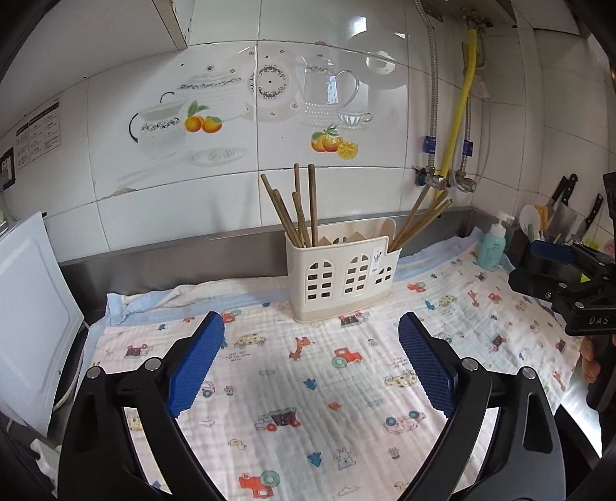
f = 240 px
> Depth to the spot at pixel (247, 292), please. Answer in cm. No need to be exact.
About 43 centimetres
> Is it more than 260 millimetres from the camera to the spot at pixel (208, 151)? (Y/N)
Y
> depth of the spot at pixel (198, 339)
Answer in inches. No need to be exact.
About 3 inches
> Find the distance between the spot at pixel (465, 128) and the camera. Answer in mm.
About 463 millimetres
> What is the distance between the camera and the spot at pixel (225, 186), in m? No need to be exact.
About 0.39 metres
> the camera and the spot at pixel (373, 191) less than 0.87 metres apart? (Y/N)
Y
